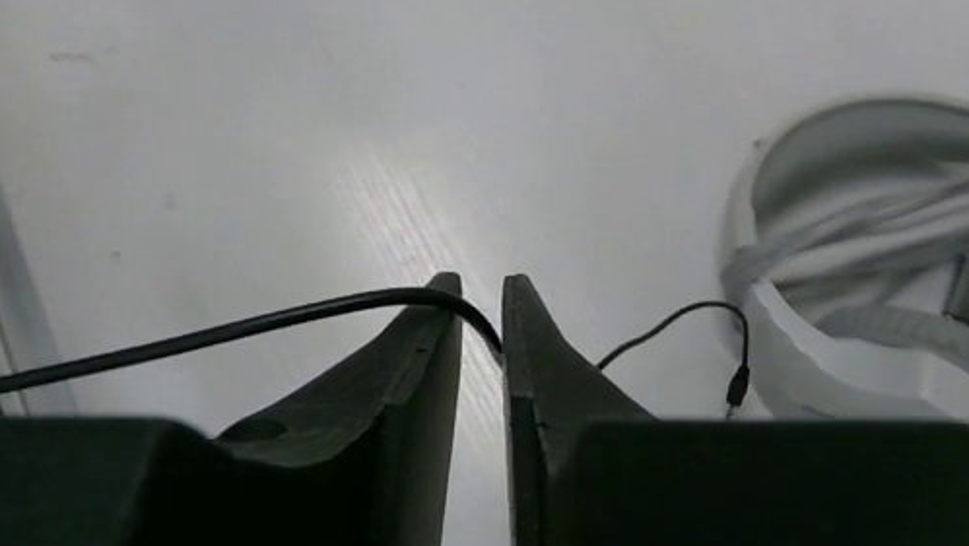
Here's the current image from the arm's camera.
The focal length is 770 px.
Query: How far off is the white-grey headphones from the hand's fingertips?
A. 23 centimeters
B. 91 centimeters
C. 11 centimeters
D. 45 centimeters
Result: A
